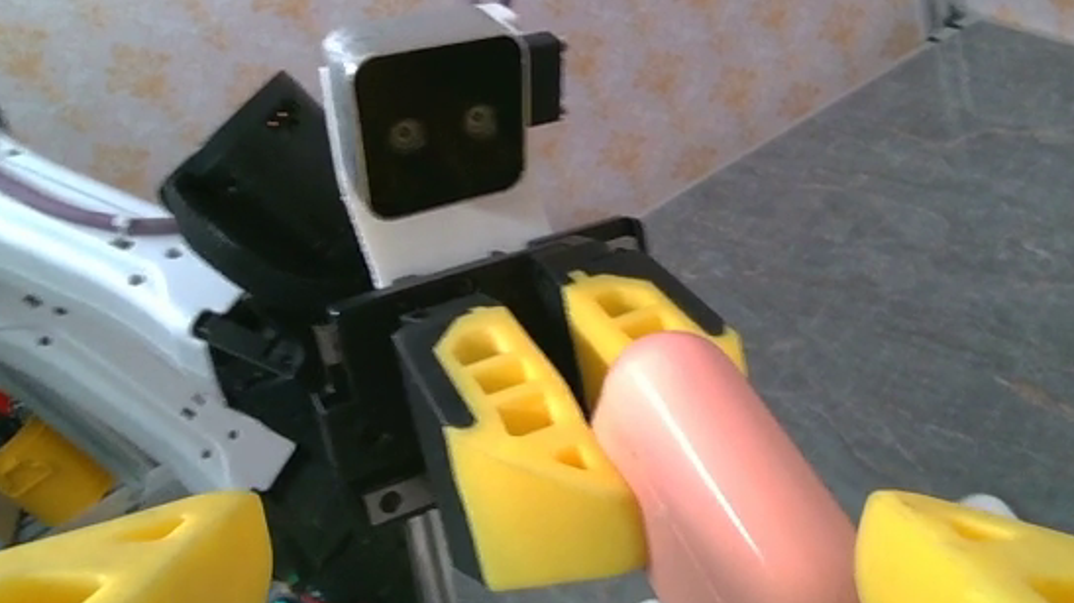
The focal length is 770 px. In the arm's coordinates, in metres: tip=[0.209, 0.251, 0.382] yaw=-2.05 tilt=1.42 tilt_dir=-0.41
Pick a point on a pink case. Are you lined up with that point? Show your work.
Pink case: at (751, 539)
Spot straight below the gripper: below the picture
Error right in the picture ≈ 0.019 m
Error up in the picture ≈ 0.010 m
Picture right, in the arm's axes = (cos(yaw), sin(yaw)) = (cos(-2.05), sin(-2.05)) = (-0.461, -0.887)
Picture up, in the arm's axes = (-sin(yaw), cos(yaw)) = (0.887, -0.461)
Move = error right × picture right + error up × picture up = 0.019 × (-0.461, -0.887) + 0.010 × (0.887, -0.461) = (0.000, -0.021) m
New position = tip + move = (0.209, 0.251) + (0.000, -0.021) = (0.209, 0.230) m
Distance to move = √(0.000² + (-0.021)²) = 0.021 m
Lined up (within 0.02 m)? 0.021 ≥ 0.02, so no
